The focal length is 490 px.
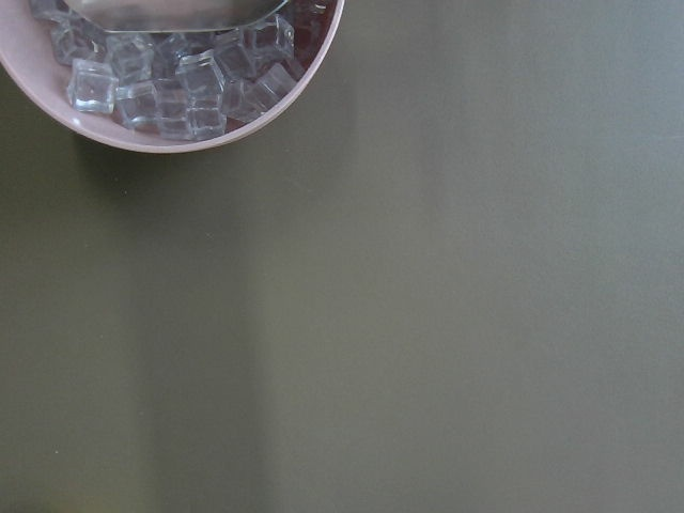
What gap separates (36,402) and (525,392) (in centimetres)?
37.1

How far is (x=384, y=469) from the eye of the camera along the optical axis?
14.95 inches

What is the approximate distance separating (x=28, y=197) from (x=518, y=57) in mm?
375

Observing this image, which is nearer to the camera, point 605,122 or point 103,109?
point 103,109

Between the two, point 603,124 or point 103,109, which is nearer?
point 103,109

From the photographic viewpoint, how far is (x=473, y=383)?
0.376m

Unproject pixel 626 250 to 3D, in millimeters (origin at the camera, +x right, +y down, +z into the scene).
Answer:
(213, -3, 372)

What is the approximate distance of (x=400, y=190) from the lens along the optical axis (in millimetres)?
367

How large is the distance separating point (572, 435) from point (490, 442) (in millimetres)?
64

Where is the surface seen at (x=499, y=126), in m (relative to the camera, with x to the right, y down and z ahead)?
(0.115, -0.095, 0.365)

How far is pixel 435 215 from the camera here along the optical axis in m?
0.369

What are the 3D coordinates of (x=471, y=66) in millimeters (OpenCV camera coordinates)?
(94, -138, 362)

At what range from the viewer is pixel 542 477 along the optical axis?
0.381 m

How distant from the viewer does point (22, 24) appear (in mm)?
288

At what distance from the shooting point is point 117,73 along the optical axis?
0.301m

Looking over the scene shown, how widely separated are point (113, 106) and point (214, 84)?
0.064 m

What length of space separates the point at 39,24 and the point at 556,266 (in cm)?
38.3

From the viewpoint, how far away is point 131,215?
36.6 cm

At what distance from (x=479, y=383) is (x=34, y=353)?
33.7cm

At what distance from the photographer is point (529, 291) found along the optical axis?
0.373 meters

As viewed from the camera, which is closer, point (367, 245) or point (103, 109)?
point (103, 109)
